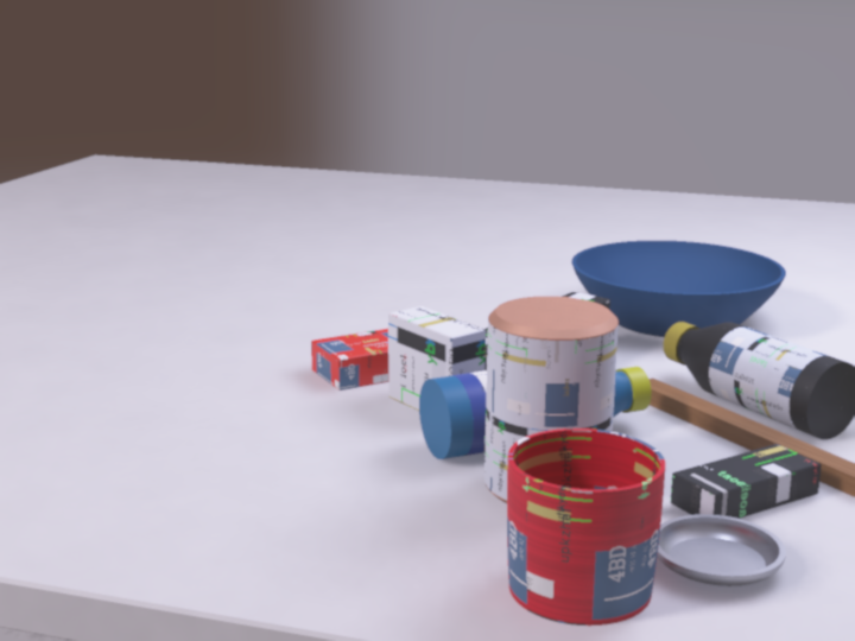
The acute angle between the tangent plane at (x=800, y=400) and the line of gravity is 8 deg.
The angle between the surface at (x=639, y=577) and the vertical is 3 deg.
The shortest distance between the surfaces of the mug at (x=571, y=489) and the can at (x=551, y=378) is 1.2 centimeters.
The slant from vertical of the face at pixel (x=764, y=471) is 90 deg.
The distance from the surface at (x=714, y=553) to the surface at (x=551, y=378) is 12.7 centimeters.
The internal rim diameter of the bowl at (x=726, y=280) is 17.0 centimeters.
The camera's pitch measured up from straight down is 73 deg.
